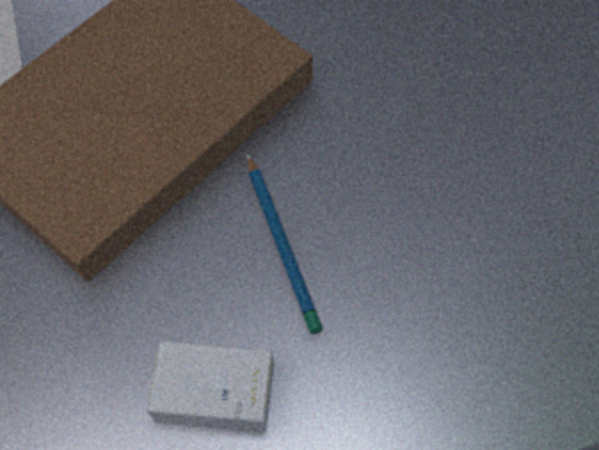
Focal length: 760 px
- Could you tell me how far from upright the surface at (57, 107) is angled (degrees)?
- 90°.
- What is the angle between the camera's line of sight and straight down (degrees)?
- 29°.
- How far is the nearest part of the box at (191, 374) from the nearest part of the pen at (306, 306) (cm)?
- 2.3 centimeters.
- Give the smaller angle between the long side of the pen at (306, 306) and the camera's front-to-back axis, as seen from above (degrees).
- 18°.
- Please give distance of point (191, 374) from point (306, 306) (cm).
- 6.8 centimeters.
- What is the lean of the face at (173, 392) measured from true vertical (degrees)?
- 90°.
